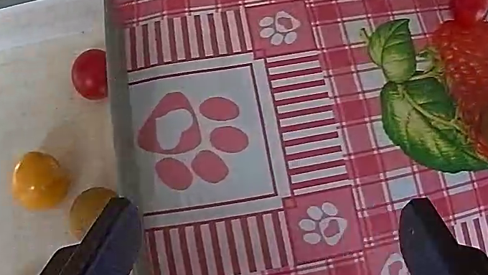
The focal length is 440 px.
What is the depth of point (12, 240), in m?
0.167
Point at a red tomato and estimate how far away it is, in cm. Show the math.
Pixel: (87, 72)
Edge pixels: (89, 49), (89, 99)
Apparent size = 99 − 49 = 50 px
Real size ≈ 2.2 cm
Distance from the camera = focal length × real size / apparent size = 440 × 2.2 / 50 = 19.4 cm
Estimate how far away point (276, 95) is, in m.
0.200
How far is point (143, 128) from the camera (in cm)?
19.2
